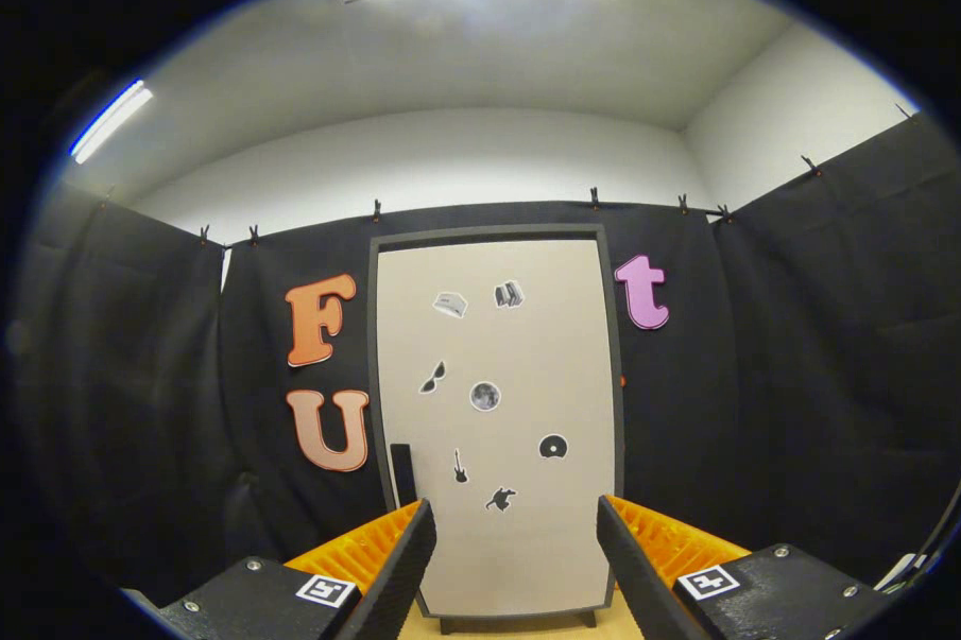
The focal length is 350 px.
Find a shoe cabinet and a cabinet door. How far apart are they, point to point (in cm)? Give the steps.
Shoe cabinet: pixel (497, 419), depth ≈ 49.3 cm
Cabinet door: pixel (497, 547), depth ≈ 48.3 cm
Difference in the image plane ≈ 24.7 cm
Depth difference = 49.3 - 48.3 = 1.0 cm
Total distance = √(difference in the image plane² + depth difference²) = √(24.7² + 1.0²) = 24.7 cm
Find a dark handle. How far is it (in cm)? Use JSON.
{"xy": [402, 472], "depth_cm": 46.5}
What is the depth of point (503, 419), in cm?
49.3
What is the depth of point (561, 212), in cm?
107.6
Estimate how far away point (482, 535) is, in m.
0.48
